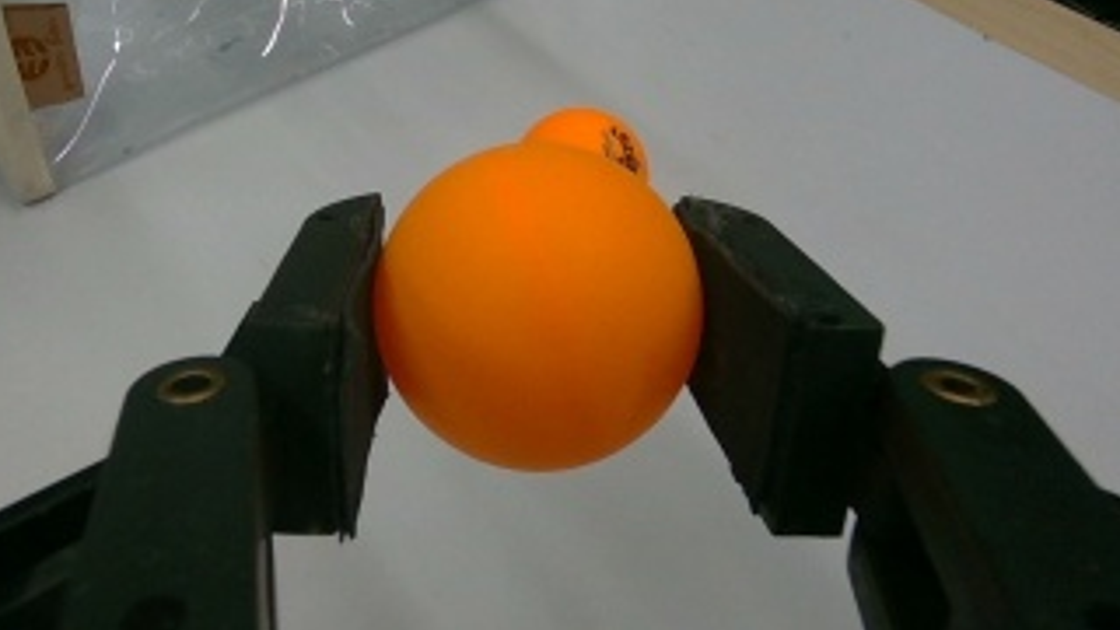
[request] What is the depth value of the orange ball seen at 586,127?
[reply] About 21.2 cm from the camera.
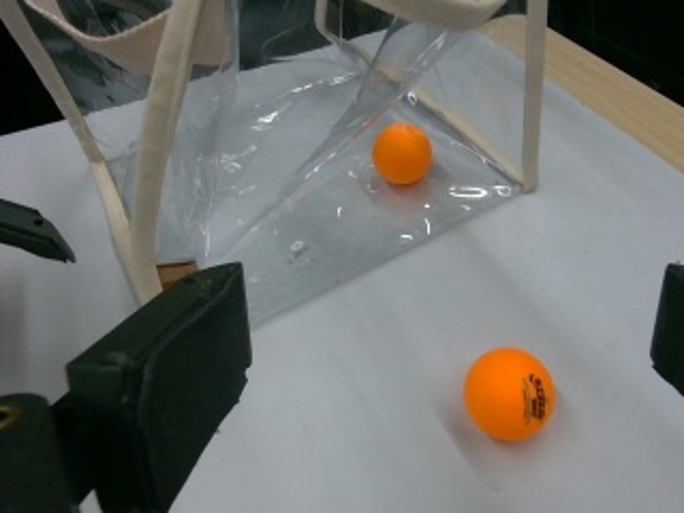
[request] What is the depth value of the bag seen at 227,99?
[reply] About 39.7 cm from the camera.
